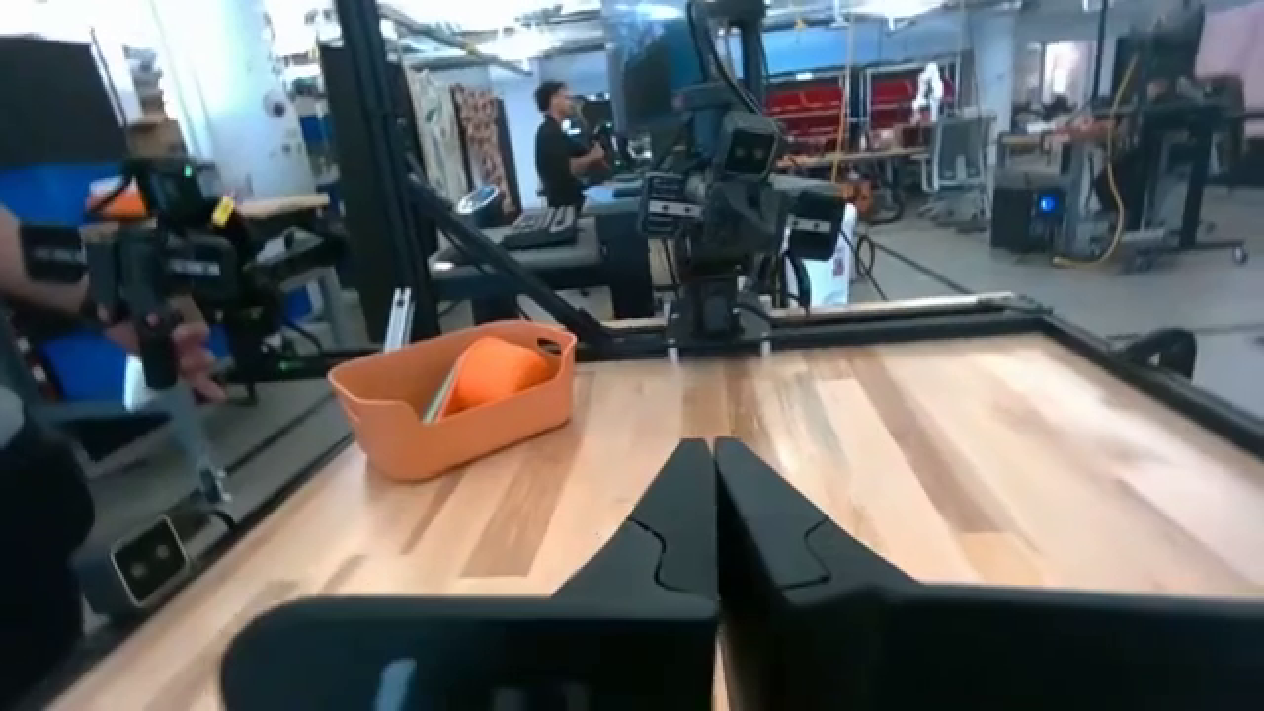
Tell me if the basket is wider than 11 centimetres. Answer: Yep
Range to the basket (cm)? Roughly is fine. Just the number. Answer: 61
